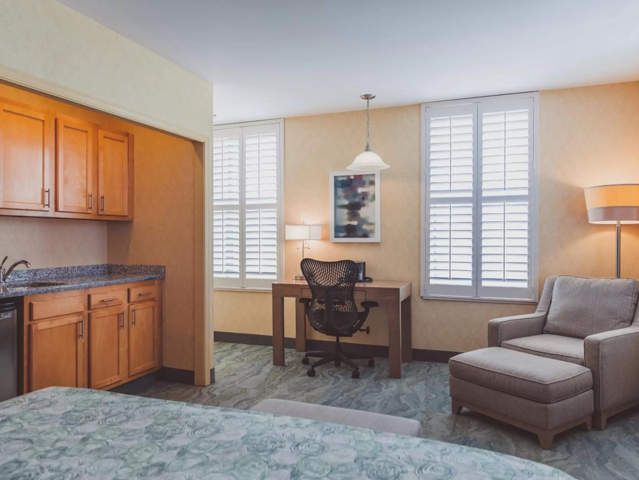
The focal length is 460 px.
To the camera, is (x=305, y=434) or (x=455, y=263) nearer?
(x=305, y=434)

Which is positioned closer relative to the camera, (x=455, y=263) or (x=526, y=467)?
(x=526, y=467)

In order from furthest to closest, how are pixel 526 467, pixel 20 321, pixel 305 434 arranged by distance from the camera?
pixel 20 321
pixel 305 434
pixel 526 467

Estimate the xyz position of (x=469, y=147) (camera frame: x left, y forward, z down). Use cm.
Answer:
(-146, 453, -90)

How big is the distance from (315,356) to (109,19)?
3.31 meters

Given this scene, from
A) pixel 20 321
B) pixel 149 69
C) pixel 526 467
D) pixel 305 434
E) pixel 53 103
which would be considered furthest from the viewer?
pixel 53 103

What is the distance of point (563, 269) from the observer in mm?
4243

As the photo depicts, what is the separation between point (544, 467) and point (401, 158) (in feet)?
13.0

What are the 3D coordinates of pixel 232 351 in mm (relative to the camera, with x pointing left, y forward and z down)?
(966, 5108, 1232)

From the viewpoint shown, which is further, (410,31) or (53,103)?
(53,103)

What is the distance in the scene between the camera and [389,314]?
13.8 ft

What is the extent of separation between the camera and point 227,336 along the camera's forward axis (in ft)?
18.2

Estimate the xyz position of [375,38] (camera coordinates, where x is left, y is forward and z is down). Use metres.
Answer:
(-0.39, 3.19, -1.39)

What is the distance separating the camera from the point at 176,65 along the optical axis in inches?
143

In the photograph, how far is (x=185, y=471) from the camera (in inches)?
43.4

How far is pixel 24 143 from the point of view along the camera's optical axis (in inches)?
130

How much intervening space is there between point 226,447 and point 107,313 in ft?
8.70

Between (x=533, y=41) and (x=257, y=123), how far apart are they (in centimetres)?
308

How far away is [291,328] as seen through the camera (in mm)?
5286

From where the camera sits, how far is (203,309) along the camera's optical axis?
393 cm

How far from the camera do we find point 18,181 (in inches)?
128

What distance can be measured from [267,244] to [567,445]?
3477 mm

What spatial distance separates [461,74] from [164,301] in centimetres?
323
